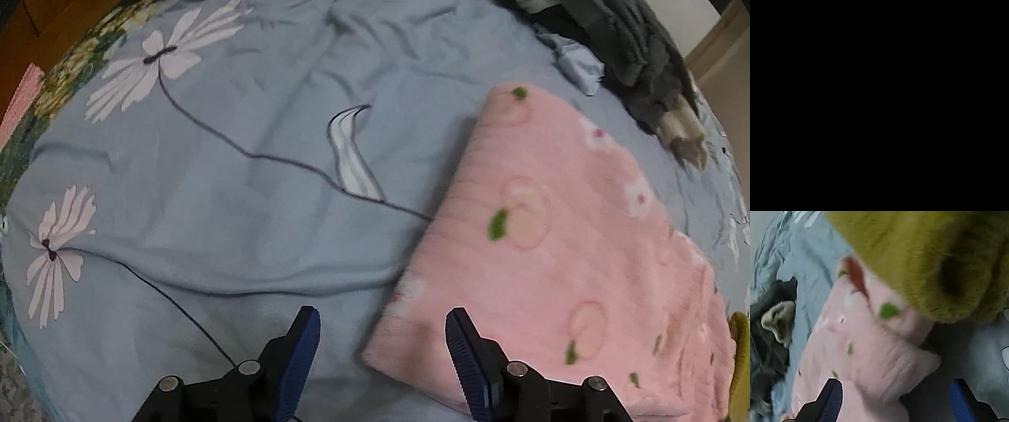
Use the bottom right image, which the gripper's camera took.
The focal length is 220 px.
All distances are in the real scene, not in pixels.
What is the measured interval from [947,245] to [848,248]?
0.233 m

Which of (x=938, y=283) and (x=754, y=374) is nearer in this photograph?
(x=938, y=283)

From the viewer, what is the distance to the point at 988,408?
3.15 inches

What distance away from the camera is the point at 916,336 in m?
0.120

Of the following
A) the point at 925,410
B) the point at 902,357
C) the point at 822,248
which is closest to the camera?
the point at 902,357

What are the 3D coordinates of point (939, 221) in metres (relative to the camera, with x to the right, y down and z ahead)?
(0.023, -0.037, 0.075)

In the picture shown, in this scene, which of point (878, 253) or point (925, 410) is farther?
point (925, 410)

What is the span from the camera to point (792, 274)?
1.837 feet

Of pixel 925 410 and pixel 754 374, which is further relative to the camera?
pixel 754 374

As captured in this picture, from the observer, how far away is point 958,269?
0.090 metres

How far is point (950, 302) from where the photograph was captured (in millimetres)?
90

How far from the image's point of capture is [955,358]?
14.9cm

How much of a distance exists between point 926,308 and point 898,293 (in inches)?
1.25

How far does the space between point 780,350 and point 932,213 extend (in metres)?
0.533

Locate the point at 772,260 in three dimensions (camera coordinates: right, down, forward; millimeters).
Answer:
(-423, -222, 752)

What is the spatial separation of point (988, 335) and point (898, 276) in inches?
3.03

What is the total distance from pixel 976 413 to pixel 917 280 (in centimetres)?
6.2

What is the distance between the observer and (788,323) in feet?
1.639

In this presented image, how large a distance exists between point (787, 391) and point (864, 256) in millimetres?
497

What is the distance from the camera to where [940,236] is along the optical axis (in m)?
0.076

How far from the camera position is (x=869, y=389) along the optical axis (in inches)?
4.46

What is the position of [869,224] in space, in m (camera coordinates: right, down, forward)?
(-0.008, -0.066, 0.143)

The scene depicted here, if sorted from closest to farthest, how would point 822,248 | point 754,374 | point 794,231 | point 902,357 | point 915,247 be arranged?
point 915,247, point 902,357, point 822,248, point 794,231, point 754,374
